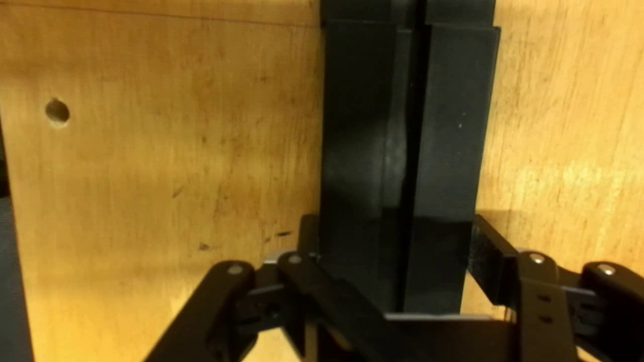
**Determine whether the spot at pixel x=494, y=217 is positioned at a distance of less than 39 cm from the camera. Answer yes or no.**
yes

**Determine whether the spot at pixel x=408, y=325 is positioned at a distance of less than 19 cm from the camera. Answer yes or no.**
yes

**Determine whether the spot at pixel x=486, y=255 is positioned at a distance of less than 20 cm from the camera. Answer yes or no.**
yes

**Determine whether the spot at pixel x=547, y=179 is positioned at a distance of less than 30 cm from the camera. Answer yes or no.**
yes

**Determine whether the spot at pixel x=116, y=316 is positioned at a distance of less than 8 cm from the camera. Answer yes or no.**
no

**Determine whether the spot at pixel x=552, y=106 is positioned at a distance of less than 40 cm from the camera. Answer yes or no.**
yes

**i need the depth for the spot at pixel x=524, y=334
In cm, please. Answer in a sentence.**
The spot at pixel x=524, y=334 lies at roughly 7.9 cm from the camera.

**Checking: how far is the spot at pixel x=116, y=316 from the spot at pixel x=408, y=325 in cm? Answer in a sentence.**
The real-world distance between the spot at pixel x=116, y=316 and the spot at pixel x=408, y=325 is approximately 15.5 cm.

